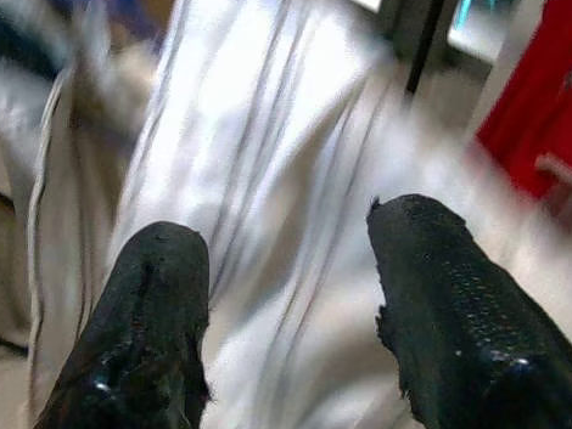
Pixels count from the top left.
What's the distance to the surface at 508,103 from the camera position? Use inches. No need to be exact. 34
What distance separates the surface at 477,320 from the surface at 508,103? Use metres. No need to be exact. 0.92
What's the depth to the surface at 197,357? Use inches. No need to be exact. 3
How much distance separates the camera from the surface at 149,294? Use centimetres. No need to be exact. 7
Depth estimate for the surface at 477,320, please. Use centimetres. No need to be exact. 6
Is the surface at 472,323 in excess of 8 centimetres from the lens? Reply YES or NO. NO
